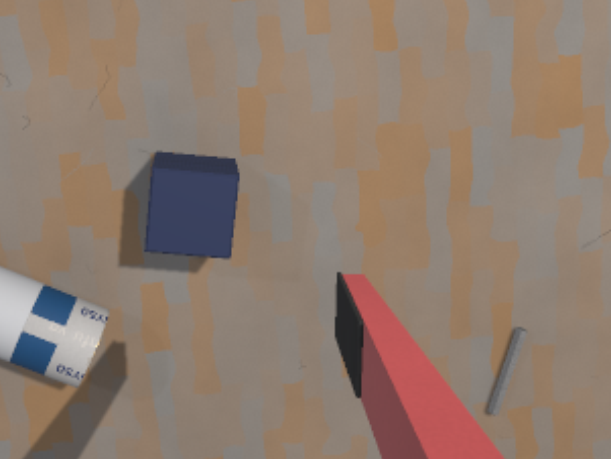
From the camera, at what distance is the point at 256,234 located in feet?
1.004

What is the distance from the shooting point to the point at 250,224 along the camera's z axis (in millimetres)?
304

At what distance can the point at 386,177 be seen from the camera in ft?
1.007

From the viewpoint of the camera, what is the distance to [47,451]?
0.322m

